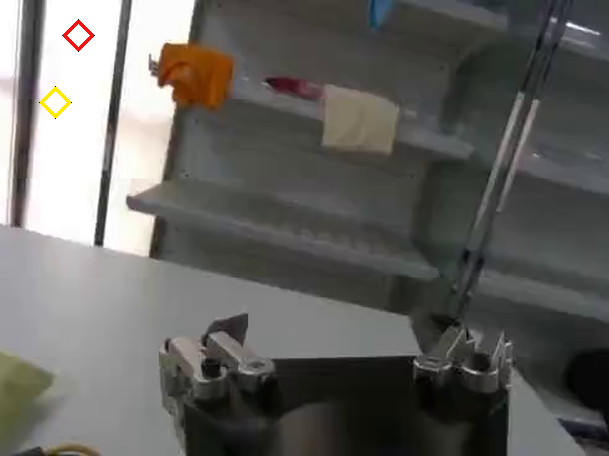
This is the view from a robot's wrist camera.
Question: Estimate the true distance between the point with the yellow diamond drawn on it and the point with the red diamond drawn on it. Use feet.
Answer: 0.9

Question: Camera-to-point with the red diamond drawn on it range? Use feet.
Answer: 5.4

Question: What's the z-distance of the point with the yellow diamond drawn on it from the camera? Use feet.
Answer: 5.6

